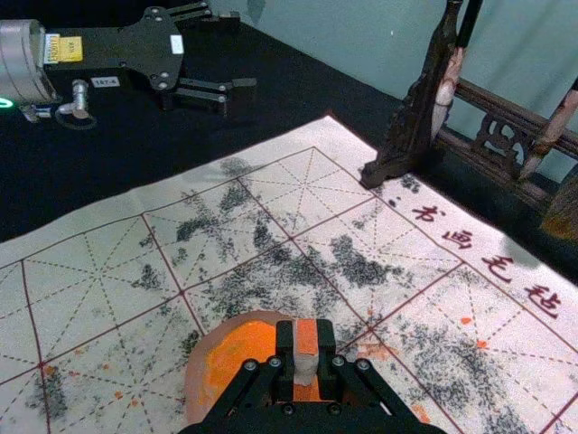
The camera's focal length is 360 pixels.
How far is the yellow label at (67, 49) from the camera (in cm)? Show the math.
Physical span ≈ 1.5 cm
Opposite edges: (59, 49), (81, 49)
Span in the image = 81 - 59 = 22 px
Depth = focal length × physical span / span in the image = 360 × 1.5 / 22 = 24.5 cm
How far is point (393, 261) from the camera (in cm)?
28.4
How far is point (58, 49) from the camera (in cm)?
24.9
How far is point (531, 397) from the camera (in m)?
0.210
